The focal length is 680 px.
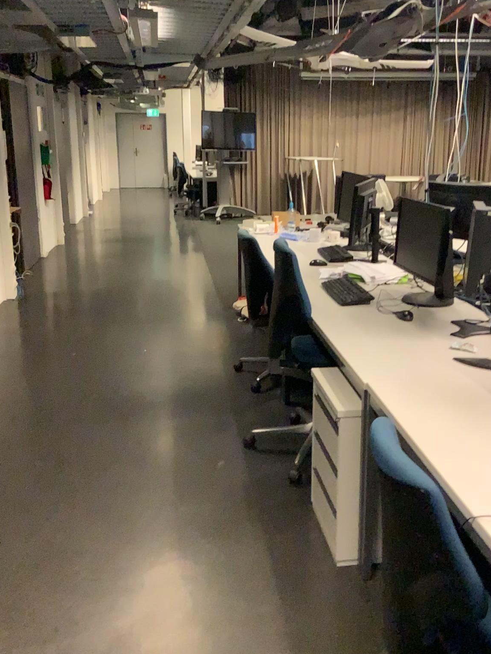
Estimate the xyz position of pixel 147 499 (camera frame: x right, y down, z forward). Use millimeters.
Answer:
(-418, 733, 2961)

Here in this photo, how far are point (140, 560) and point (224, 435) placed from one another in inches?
43.2

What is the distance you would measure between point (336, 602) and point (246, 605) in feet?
0.99

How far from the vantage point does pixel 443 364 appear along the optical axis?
7.94 ft

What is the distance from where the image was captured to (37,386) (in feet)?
13.9

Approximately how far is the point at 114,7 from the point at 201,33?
1.92 feet

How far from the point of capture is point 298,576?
8.12 feet

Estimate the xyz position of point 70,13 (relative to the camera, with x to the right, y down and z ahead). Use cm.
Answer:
(-86, -153, 327)

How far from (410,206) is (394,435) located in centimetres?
180

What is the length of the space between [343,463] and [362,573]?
40 cm

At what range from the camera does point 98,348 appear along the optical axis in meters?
4.97

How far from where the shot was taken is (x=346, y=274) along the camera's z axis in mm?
3897

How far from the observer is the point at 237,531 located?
2738 millimetres

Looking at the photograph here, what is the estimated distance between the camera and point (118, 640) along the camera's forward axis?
2.17m

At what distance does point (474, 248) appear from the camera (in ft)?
9.45

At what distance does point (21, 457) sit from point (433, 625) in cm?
232

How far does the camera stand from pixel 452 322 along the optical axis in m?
2.91

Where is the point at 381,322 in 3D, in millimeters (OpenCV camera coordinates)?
(588, -19, 2937)
